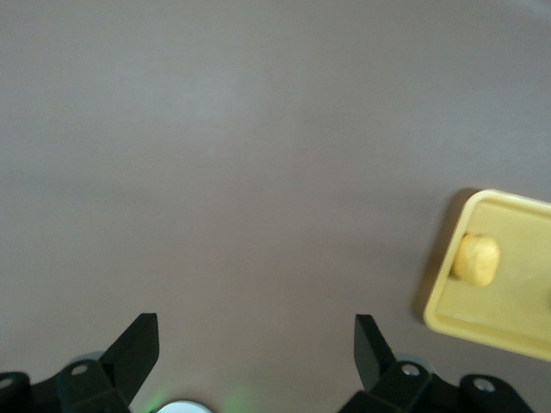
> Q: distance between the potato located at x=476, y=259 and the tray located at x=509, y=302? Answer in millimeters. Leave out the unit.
124
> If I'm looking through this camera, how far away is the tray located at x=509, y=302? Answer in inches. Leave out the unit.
23.2
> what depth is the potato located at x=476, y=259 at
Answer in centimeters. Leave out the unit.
54.8
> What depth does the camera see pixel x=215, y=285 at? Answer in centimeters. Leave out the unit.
64.6
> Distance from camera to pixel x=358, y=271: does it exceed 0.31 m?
Yes
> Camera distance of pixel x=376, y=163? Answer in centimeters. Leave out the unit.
57.0
